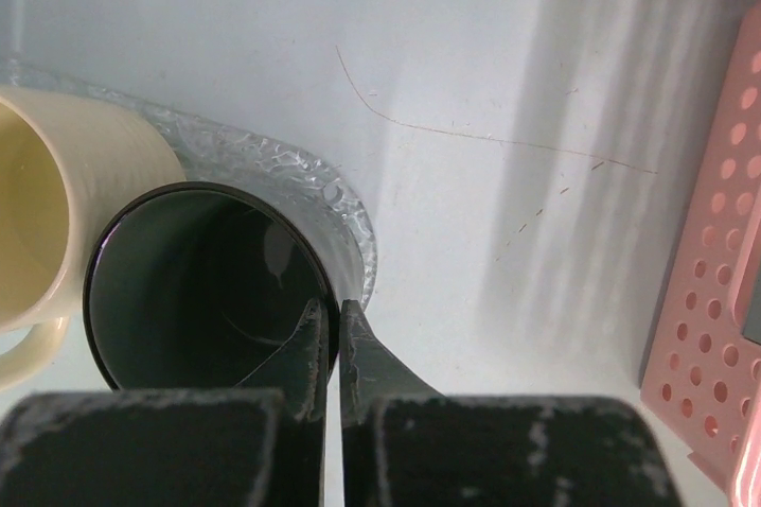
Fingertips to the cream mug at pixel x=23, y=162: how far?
About 0.190 m.
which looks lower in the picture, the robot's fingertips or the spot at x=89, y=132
The robot's fingertips are lower in the picture.
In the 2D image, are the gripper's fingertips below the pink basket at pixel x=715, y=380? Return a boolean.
False.
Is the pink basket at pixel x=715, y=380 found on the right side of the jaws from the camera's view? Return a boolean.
true
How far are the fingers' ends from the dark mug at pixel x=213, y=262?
I estimate 0.087 m.
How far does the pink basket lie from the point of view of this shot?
Close to 0.174 m.
